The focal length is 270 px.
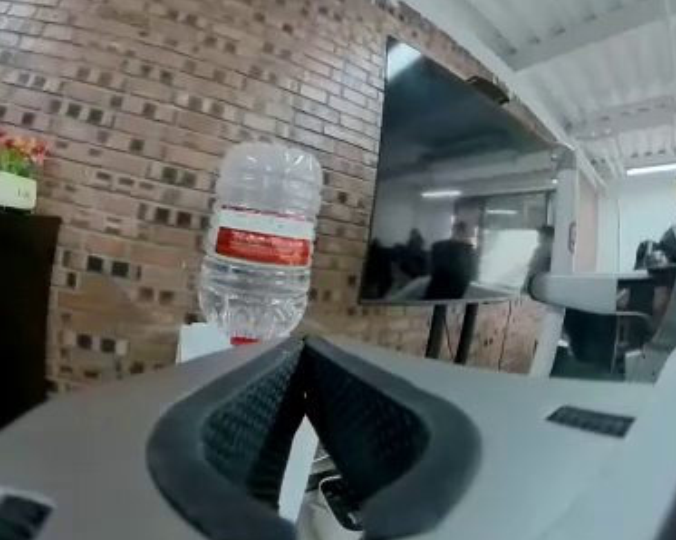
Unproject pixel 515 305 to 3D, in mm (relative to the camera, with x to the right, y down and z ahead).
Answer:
(1384, 332, 2050)

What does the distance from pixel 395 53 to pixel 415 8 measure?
1.12 meters

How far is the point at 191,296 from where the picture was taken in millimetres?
823

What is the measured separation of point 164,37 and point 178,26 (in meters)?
0.07

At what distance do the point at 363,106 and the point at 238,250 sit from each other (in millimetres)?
898

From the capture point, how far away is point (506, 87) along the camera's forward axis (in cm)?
176.7

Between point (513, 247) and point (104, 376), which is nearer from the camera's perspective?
point (104, 376)

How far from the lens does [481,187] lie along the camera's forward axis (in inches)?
34.02

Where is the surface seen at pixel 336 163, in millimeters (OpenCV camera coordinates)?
(-2, -412, 1014)

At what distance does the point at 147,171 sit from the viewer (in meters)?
0.67

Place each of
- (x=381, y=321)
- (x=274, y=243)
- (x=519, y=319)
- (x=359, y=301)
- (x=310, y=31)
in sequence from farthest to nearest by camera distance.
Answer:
(x=519, y=319) > (x=381, y=321) > (x=310, y=31) > (x=359, y=301) > (x=274, y=243)

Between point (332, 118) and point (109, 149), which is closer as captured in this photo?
point (109, 149)

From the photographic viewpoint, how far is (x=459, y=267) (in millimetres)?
848

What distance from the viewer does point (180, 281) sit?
797 millimetres

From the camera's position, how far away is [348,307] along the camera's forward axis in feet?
3.78

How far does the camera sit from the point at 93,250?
2.094 feet

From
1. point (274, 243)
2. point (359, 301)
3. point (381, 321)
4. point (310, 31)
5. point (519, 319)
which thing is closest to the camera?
point (274, 243)

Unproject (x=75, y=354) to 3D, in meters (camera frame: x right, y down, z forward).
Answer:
(-0.796, 0.324, 0.657)

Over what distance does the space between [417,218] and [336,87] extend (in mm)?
684

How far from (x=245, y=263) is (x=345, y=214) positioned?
61.4 cm

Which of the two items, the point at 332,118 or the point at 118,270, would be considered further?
the point at 332,118

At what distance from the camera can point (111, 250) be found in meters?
0.67

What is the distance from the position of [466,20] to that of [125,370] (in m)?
3.04
